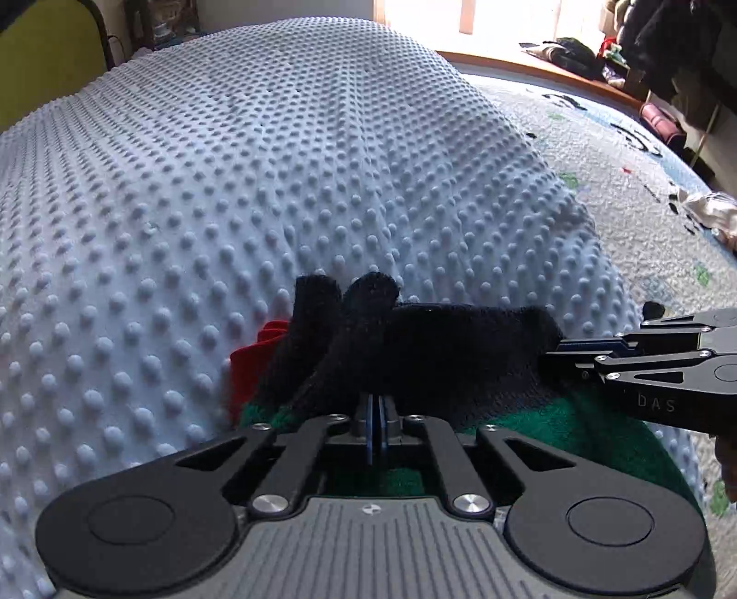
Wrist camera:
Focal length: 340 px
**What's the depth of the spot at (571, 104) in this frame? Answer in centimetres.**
86.9 centimetres

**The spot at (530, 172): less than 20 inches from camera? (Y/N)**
Y

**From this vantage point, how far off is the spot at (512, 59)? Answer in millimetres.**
1397 millimetres

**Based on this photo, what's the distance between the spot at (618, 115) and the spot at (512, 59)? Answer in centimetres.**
79.2 centimetres

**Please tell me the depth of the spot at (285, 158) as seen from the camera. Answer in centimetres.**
27.8 centimetres

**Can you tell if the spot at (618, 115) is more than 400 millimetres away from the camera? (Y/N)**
Y

